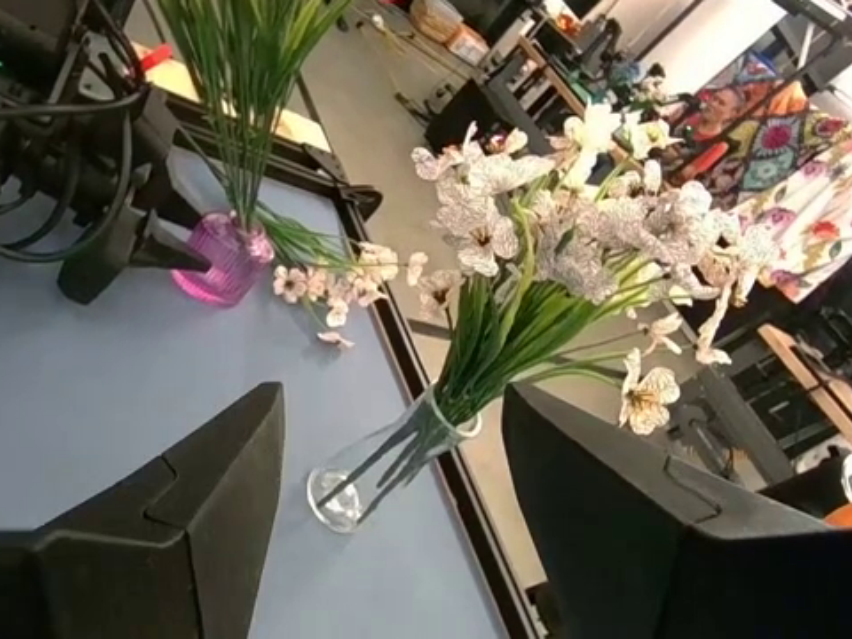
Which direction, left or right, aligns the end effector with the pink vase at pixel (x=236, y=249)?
My answer: left.

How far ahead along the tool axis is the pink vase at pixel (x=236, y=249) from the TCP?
0.366m in the pointing direction.

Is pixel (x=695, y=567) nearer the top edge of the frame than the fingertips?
No.

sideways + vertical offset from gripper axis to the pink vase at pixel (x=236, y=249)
You'd move 0.107m left and 0.061m down.

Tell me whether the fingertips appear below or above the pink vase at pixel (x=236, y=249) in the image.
The fingertips appear below the pink vase at pixel (x=236, y=249) in the image.

